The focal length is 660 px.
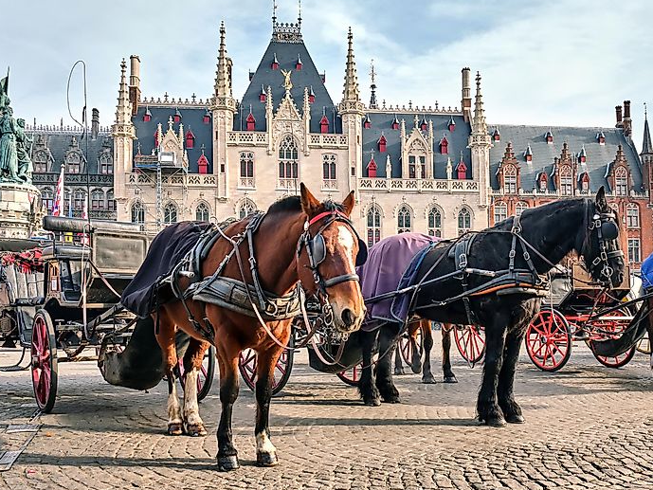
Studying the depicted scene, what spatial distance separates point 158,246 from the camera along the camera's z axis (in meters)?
6.69

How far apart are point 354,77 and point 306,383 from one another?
1424 inches

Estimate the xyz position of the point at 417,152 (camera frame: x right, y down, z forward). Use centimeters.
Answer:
(618, -631, 4477)

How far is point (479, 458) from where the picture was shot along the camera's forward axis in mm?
5080

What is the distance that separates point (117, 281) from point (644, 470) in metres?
5.74

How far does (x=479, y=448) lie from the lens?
17.6 feet

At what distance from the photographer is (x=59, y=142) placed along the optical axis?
49.6 meters

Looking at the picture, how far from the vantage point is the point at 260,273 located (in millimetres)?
4905

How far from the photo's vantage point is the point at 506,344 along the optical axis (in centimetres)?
675

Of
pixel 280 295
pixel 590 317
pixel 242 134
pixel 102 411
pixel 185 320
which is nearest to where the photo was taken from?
pixel 280 295

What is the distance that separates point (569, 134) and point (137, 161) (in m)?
31.1

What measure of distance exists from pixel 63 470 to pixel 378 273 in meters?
4.37

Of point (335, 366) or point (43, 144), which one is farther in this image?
point (43, 144)

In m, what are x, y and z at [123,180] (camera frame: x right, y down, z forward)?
(-12.67, -4.04, 41.67)

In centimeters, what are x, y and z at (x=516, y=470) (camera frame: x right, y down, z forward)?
(136, 161, 472)

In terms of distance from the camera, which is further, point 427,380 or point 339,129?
point 339,129

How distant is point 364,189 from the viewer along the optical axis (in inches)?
1707

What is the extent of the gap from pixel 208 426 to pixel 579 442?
3368 millimetres

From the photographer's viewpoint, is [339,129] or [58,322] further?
[339,129]

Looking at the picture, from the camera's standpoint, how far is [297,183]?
1675 inches

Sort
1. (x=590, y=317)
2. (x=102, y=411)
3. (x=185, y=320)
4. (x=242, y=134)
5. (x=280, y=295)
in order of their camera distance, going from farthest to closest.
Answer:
(x=242, y=134)
(x=590, y=317)
(x=102, y=411)
(x=185, y=320)
(x=280, y=295)

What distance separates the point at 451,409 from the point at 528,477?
2683mm

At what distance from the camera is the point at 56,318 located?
318 inches
